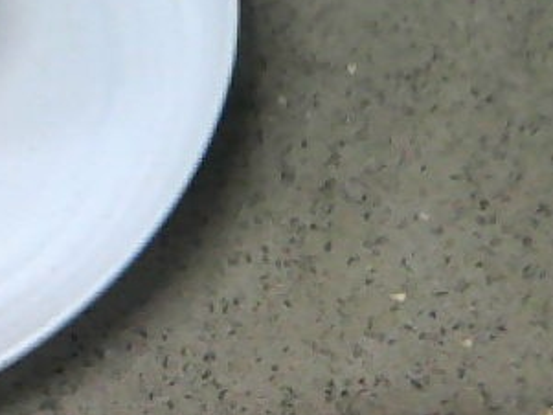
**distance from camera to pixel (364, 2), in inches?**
10.8 in

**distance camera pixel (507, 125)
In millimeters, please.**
254 mm

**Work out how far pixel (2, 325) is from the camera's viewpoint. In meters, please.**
0.218 m

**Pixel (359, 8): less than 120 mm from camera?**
no

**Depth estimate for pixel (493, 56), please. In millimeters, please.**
265 mm

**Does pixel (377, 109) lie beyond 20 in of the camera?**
no

